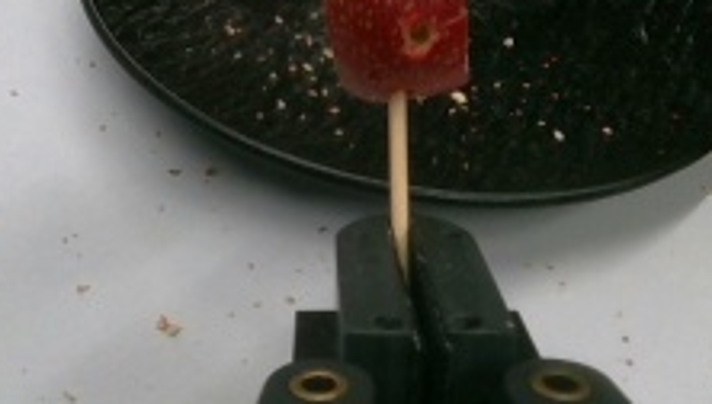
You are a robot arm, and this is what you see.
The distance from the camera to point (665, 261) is 18.2 cm.
